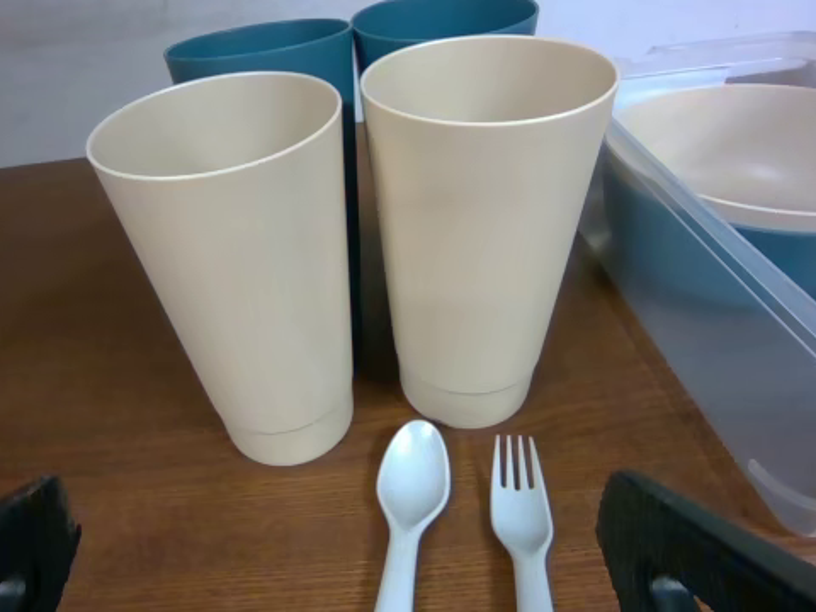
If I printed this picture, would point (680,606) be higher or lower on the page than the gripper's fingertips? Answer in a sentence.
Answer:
Point (680,606) is lower in the picture.
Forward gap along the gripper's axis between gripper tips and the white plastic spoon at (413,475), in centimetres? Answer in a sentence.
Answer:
Along the tool axis, the white plastic spoon at (413,475) sits beyond the tool tip by 12.6 cm.
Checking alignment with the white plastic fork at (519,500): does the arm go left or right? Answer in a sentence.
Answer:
Measured against the claw, the white plastic fork at (519,500) lies right.
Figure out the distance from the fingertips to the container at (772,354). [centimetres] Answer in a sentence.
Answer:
From the fingertips, the distance to the container at (772,354) comes to 19.9 cm.
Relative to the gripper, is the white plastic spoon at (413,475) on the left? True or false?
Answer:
false
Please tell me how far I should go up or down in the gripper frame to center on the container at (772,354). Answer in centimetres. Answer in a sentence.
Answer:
The up/down move of the end effector in its own frame that lines it up with the container at (772,354) is 3.5 cm down.
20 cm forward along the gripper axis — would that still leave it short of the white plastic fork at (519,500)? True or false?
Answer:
false
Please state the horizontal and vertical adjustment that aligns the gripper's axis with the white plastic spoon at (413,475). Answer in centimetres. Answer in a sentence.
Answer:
The sideways and vertical offset from the gripper's axis to the white plastic spoon at (413,475) is 3.4 cm right and 11.1 cm down.
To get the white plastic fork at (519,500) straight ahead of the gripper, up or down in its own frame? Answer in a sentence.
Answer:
In the gripper's frame, pointing straight at the white plastic fork at (519,500) requires the gripper to move down.
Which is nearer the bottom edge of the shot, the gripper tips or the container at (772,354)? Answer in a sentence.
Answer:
The gripper tips are closer to the bottom edge than the container at (772,354).
